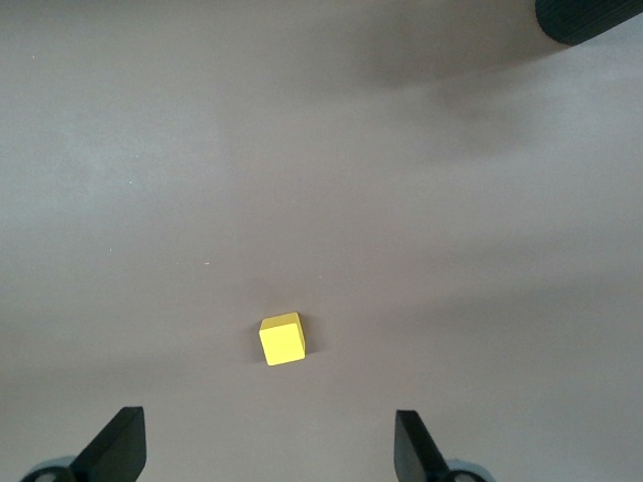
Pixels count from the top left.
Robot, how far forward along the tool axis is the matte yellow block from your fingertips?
~36.7 centimeters
